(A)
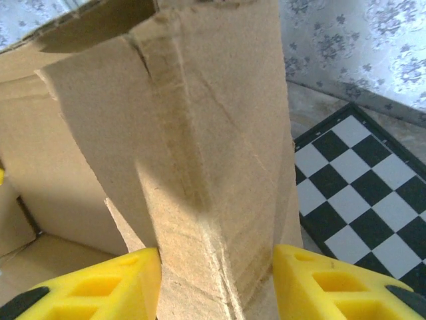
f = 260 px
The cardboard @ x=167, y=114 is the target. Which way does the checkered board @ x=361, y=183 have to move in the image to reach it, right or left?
Left.

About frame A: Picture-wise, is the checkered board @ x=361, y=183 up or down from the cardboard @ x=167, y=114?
Down.

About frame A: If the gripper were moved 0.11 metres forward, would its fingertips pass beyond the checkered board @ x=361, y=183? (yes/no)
No.

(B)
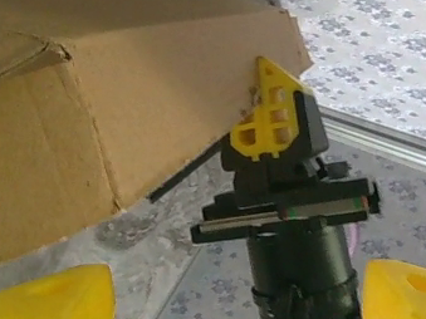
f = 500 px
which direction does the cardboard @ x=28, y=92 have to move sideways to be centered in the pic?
Right.

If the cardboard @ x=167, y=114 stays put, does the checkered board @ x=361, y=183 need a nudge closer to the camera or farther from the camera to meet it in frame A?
Closer.

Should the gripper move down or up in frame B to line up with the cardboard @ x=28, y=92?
Up.

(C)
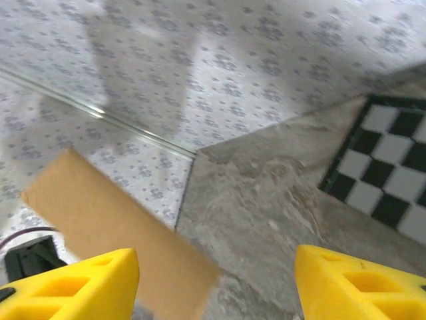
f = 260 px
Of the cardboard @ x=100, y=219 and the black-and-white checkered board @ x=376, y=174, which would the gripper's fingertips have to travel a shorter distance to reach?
The cardboard.

